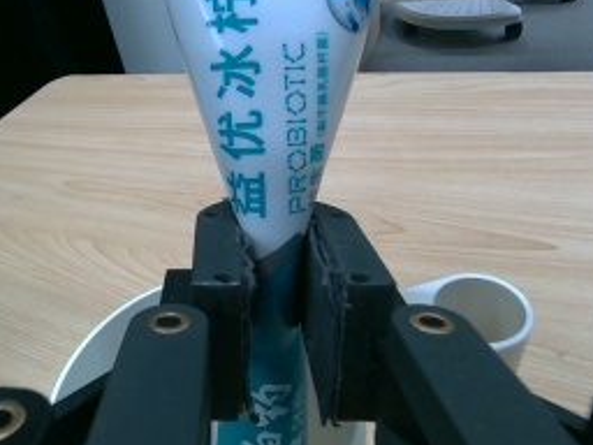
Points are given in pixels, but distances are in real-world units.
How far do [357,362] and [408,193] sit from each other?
0.794ft

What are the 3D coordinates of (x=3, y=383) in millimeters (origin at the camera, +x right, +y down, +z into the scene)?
(-153, 85, 246)

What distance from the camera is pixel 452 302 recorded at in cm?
13.0

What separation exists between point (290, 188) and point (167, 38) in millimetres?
1632

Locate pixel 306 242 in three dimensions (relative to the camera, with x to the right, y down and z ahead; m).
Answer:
(0.002, 0.004, 0.095)

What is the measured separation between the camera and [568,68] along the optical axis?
5.128 feet

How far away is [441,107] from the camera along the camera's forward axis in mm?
379

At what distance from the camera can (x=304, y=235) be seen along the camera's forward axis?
9.4 cm

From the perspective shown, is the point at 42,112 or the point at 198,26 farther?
the point at 42,112

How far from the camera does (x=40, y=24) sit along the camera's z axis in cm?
126.4

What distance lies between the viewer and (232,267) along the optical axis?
0.258 ft

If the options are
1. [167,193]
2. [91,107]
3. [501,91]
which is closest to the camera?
[167,193]

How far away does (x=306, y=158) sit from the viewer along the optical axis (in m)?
0.083

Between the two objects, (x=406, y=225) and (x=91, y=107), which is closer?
(x=406, y=225)

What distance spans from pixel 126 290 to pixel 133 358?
0.773 ft

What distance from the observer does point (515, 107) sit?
1.197ft

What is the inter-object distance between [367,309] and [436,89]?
13.98 inches

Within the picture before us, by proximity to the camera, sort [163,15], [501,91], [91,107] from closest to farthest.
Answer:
[501,91] < [91,107] < [163,15]

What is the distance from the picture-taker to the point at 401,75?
42.4 cm

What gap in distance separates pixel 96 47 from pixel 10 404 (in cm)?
152.2

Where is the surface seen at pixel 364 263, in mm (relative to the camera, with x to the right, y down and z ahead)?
(10, 6, 82)

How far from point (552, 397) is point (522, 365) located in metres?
0.016

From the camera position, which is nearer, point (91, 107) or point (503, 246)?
point (503, 246)
